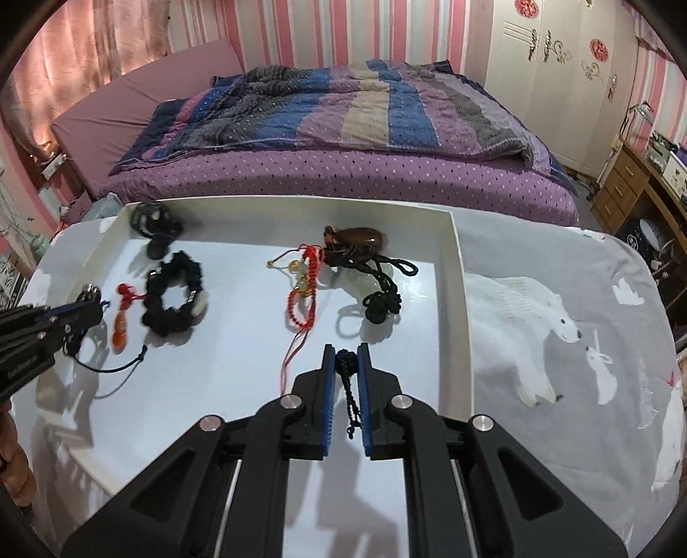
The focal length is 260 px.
Question: Is the spot at (532,268) or is the spot at (155,103) the farther one from the camera? Tell me briefly.
Answer: the spot at (155,103)

Question: Going by depth from the camera, is the spot at (202,158) the nearer one relative to the spot at (304,485)?
Answer: no

Question: Can you measure the spot at (532,268) to the spot at (155,103) (millimetres)? Tell me briefly.
Answer: About 2024 millimetres.

Question: The spot at (302,101) and the spot at (459,180): which of them is farther from the lens? Tell me briefly.
Answer: The spot at (302,101) is further away.

